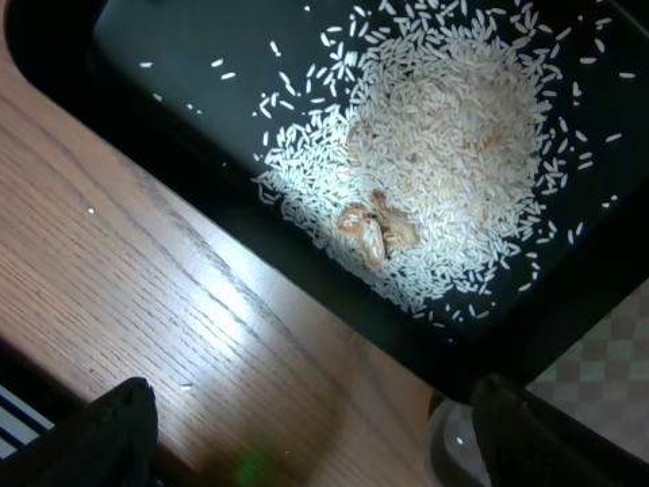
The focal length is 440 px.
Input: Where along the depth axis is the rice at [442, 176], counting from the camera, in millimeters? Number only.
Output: 213
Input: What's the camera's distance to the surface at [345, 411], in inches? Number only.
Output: 10.3
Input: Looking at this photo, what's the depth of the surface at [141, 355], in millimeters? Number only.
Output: 258
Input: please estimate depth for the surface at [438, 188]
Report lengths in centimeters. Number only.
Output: 21.4
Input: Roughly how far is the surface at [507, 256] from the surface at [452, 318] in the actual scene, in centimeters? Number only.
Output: 4.3
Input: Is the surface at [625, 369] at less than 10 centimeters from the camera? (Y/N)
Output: N.
